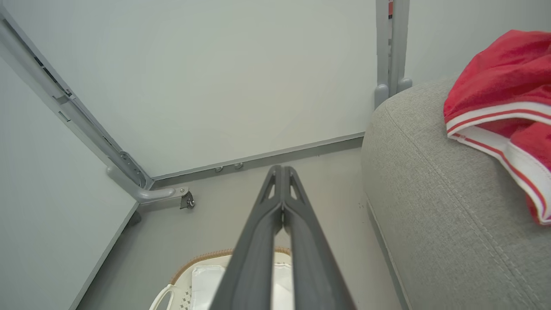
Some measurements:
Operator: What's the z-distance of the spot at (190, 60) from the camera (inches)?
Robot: 24.0 in.
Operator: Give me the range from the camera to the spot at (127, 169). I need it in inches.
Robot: 33.0 in.
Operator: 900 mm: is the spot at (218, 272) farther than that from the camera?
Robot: Nope.
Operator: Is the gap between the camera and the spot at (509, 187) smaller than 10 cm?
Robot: Nope.
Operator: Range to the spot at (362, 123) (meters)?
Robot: 0.722 m.
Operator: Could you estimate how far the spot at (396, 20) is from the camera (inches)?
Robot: 21.1 in.
